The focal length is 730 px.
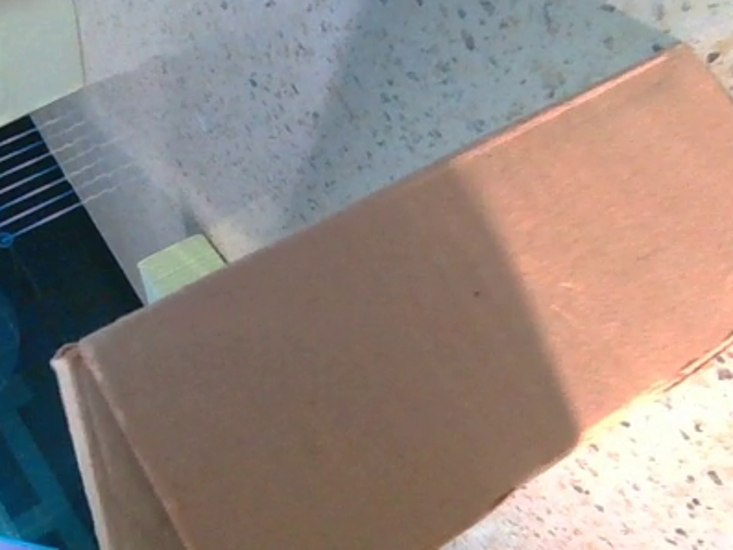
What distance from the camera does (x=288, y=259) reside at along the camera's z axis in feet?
0.281

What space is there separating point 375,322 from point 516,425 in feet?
0.072

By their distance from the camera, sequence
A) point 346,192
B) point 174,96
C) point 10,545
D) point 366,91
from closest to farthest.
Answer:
point 366,91 < point 346,192 < point 174,96 < point 10,545

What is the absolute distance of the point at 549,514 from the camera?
0.223 metres

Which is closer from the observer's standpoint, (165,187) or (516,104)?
(516,104)

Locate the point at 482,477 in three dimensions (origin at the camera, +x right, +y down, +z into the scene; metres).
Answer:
(0.014, 0.024, 0.087)

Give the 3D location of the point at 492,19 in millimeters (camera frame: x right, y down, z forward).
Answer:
(24, -50, 147)

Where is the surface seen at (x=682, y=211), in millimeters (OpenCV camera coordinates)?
(44, -9, 107)

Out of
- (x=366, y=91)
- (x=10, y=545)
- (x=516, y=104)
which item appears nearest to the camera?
(x=516, y=104)

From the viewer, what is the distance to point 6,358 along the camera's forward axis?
745 millimetres

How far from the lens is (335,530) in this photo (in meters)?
0.080

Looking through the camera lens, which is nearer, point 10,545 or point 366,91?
point 366,91

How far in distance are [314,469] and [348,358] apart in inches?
0.53

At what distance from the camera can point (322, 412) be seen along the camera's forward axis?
8.2 cm

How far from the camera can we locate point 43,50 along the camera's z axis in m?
0.411

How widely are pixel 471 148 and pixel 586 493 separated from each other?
0.135 m

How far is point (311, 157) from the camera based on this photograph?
0.796 feet

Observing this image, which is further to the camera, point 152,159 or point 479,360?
point 152,159

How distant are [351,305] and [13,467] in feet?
2.461

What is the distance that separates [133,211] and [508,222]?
49.0 centimetres

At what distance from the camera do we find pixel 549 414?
92mm

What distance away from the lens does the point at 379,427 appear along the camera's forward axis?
0.276 feet

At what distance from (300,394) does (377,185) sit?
13.9 cm
